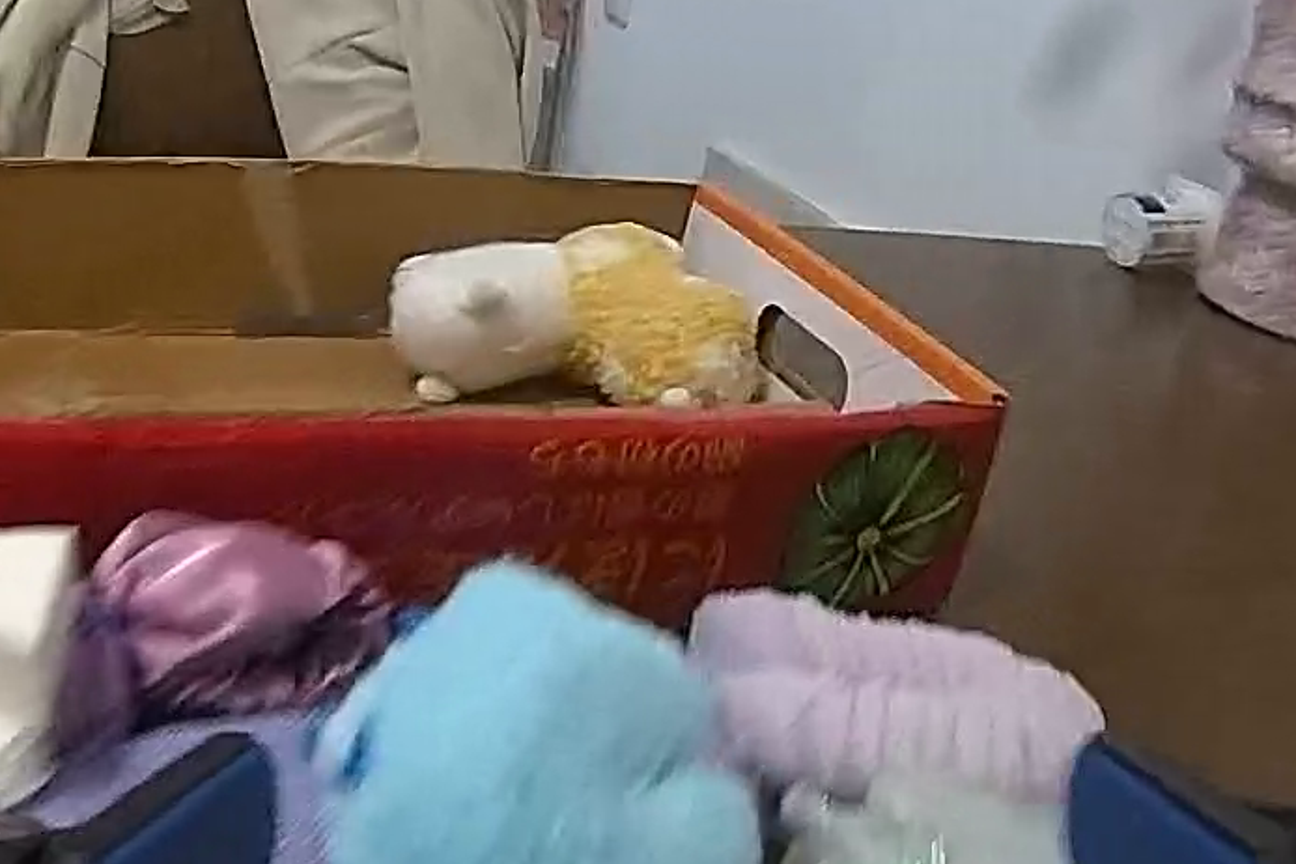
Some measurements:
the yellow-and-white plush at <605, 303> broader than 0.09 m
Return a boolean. False
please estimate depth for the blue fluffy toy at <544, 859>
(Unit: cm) About 21.0 cm
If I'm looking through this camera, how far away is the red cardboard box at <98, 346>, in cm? About 48.7 cm
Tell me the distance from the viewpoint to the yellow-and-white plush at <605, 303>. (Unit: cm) About 49.8 cm
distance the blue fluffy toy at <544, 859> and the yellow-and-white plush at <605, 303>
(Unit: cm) About 30.8 cm
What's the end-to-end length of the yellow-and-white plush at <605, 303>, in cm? About 12.7 cm
